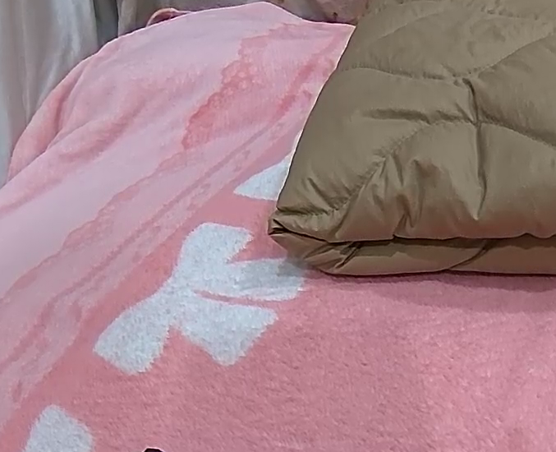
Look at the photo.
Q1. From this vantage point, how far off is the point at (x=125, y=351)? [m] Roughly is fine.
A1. About 0.23 m.

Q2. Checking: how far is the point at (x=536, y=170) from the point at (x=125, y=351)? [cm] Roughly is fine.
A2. Roughly 20 cm.

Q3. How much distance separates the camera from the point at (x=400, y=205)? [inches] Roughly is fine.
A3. About 8 in from the camera.

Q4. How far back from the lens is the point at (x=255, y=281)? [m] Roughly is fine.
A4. 0.26 m, roughly.

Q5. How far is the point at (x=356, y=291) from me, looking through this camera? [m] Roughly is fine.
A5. The point at (x=356, y=291) sits about 0.23 m away.

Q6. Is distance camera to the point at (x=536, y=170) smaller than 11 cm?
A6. no

